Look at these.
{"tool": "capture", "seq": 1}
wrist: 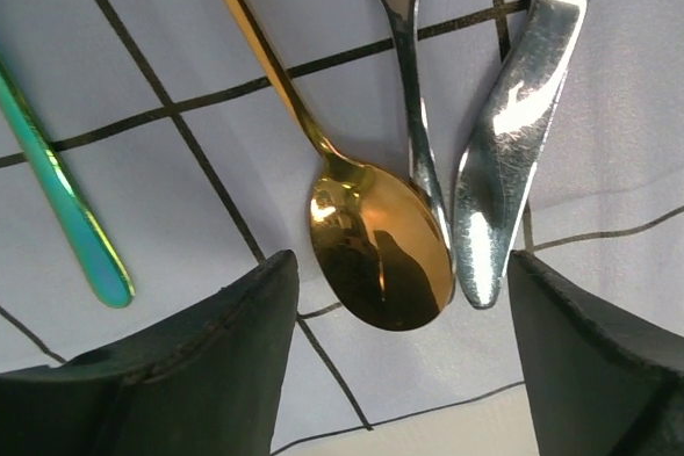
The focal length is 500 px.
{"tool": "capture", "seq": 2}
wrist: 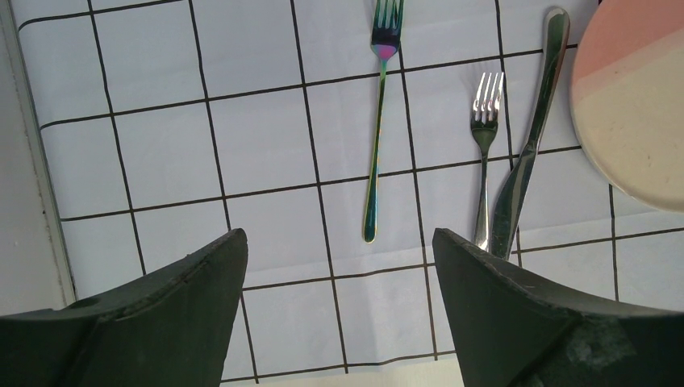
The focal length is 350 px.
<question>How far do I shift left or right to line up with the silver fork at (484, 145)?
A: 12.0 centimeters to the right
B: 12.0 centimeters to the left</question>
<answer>A</answer>
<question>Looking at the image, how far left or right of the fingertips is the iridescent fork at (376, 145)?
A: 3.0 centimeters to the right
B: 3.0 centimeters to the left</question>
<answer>A</answer>
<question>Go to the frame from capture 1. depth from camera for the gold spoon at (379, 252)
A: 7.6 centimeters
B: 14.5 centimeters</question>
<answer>B</answer>
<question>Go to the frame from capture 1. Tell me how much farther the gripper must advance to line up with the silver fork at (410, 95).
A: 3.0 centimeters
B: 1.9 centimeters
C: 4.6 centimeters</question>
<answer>B</answer>
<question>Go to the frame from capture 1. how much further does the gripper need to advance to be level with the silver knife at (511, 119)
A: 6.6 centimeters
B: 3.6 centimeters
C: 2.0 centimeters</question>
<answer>C</answer>
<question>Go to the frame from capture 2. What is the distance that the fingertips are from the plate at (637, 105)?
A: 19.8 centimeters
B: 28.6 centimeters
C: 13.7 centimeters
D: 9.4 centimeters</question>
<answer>B</answer>
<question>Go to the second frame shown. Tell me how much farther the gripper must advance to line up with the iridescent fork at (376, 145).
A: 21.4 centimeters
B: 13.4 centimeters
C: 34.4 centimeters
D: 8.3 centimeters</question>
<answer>B</answer>
